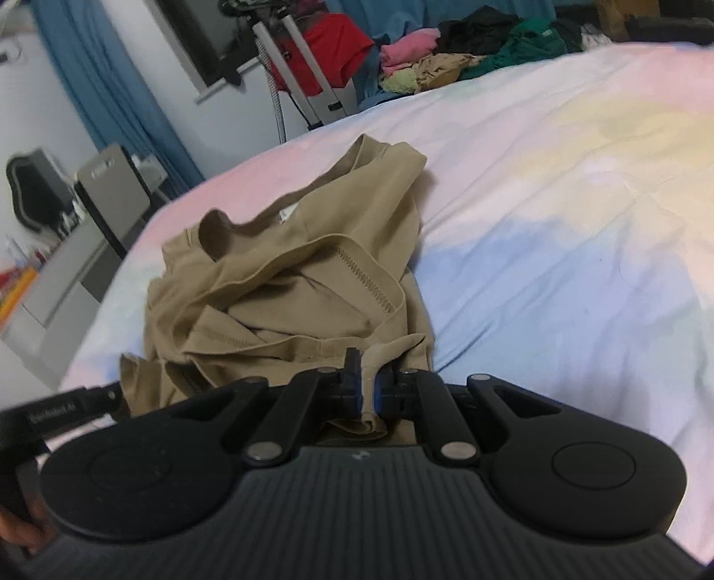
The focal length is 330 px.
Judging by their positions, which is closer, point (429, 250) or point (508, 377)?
point (508, 377)

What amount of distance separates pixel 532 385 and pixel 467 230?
0.383ft

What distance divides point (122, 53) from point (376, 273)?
198.4 cm

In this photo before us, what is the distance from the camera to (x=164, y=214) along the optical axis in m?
0.553

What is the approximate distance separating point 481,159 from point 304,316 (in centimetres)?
20.3

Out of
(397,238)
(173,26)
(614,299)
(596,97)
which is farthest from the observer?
(173,26)

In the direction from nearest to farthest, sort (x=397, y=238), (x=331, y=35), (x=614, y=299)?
(x=614, y=299) → (x=397, y=238) → (x=331, y=35)

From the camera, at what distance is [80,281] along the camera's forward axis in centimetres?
93.5

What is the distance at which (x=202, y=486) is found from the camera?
1.83 inches

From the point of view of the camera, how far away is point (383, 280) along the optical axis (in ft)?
0.547

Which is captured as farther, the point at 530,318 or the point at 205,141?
the point at 205,141

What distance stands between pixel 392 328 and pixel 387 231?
0.068 meters

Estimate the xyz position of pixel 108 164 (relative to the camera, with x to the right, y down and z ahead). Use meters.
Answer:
(-1.051, -0.464, 1.013)

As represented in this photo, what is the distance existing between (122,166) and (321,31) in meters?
0.989

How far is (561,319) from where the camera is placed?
5.78 inches

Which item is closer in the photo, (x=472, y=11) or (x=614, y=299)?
(x=614, y=299)

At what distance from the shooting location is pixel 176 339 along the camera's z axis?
18.5 centimetres

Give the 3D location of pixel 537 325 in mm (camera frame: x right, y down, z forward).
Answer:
(90, 25, 152)

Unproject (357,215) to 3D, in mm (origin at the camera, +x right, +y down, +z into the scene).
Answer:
(-3, -37, 200)

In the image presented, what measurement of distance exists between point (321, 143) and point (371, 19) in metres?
1.075

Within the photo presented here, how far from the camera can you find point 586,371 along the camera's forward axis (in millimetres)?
124

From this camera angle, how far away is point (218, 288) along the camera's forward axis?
7.71 inches

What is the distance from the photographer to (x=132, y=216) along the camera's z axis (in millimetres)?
1149
